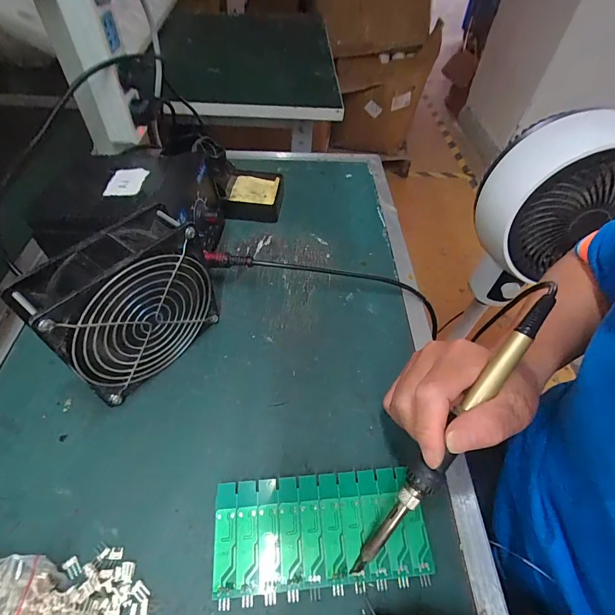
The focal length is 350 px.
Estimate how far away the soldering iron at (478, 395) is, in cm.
22.1
